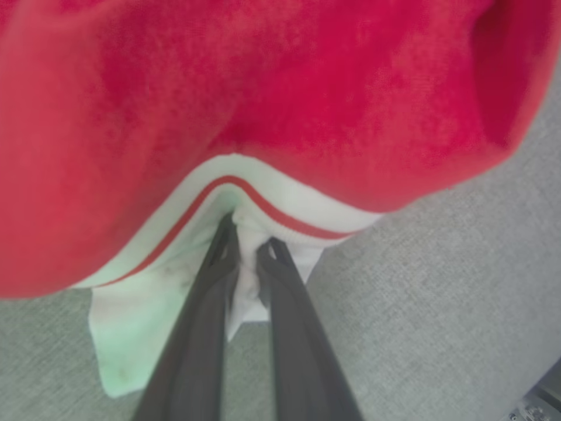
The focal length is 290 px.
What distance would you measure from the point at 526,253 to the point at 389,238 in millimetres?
64

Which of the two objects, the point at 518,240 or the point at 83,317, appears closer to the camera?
the point at 83,317

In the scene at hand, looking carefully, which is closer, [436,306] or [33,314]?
[33,314]

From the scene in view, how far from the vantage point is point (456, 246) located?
0.115 metres

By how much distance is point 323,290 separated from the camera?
0.357ft

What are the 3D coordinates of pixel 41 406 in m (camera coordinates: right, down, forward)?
(-0.092, 0.076, 0.101)

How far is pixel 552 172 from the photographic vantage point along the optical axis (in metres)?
0.117

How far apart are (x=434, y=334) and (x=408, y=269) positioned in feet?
0.111

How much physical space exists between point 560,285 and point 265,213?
0.143 metres

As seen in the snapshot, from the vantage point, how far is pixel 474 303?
0.405ft

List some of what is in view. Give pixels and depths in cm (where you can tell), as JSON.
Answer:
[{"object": "garment", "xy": [238, 88]}, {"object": "desk", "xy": [471, 262], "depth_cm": 11.8}]

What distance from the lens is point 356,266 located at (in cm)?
10.9

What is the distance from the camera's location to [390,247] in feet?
0.361

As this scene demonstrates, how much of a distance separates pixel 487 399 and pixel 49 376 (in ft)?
0.626

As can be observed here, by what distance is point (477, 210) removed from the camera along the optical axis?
0.114m

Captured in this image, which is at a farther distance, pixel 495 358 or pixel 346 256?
pixel 495 358

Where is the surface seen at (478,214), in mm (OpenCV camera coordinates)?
(76, 2, 114)

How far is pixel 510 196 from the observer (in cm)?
11.5
